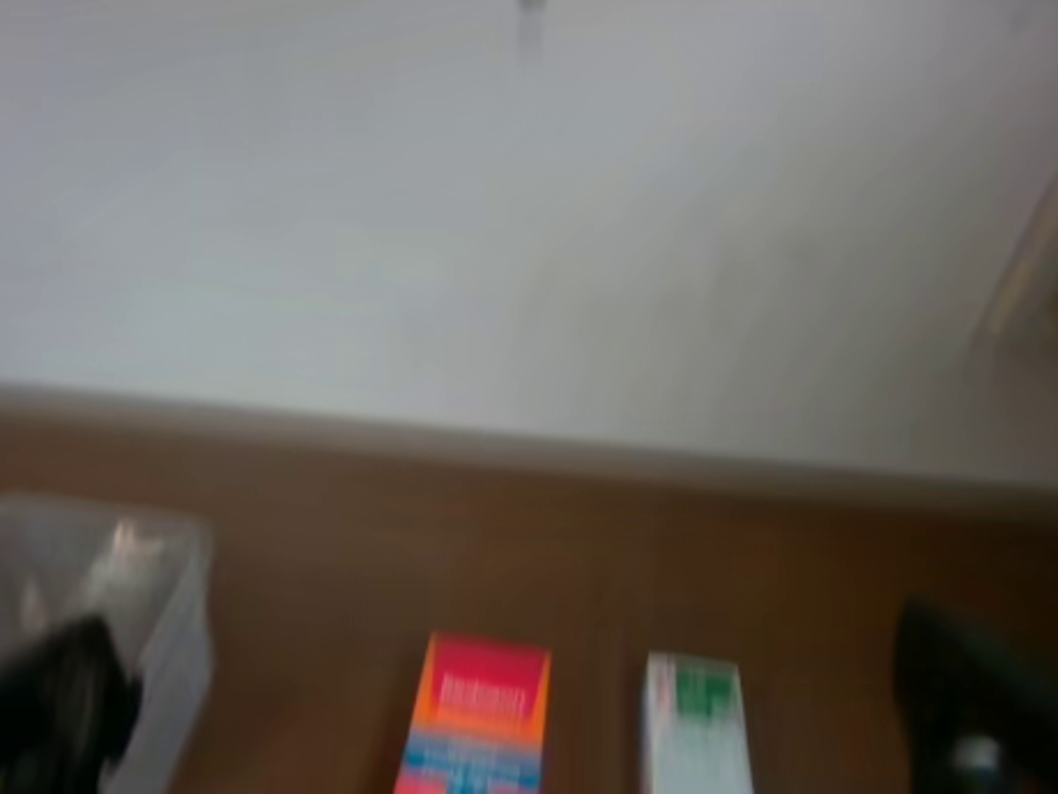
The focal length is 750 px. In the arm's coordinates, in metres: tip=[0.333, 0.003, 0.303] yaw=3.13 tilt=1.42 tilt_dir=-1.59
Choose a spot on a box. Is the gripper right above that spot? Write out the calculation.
Box: pixel (474, 739)
Spot straight below the gripper: below the image
Offset right in the image ≈ 0.015 m
Offset up in the image ≈ 0.151 m
Image right, in the arm's axes = (cos(yaw), sin(yaw)) = (cos(3.13), sin(3.13)) = (-1.000, 0.012)
Image up, in the arm's axes = (-sin(yaw), cos(yaw)) = (-0.012, -1.000)
Move = offset right × image right + offset up × image up = 0.015 × (-1.000, 0.012) + 0.151 × (-0.012, -1.000) = (-0.017, -0.151) m
Goal = tip + move = (0.333, 0.003) + (-0.017, -0.151) = (0.316, -0.148) m
Length of the move = √((-0.017)² + (-0.151)²) = 0.152 m
Lined up (within 0.02 m)? 0.152 ≥ 0.02, so no
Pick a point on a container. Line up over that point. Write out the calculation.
Container: pixel (51, 560)
Spot straight below the gripper: below the image
Offset right in the image ≈ -0.224 m
Offset up in the image ≈ 0.227 m
Image right, in the arm's axes = (cos(yaw), sin(yaw)) = (cos(3.13), sin(3.13)) = (-1.000, 0.012)
Image up, in the arm's axes = (-sin(yaw), cos(yaw)) = (-0.012, -1.000)
Move = offset right × image right + offset up × image up = -0.224 × (-1.000, 0.012) + 0.227 × (-0.012, -1.000) = (0.221, -0.230) m
Goal = tip + move = (0.333, 0.003) + (0.221, -0.230) = (0.554, -0.227) m
Length of the move = √(0.221² + (-0.230)²) = 0.319 m
Lined up before the move (within 0.02 m)? 0.319 ≥ 0.02, so no
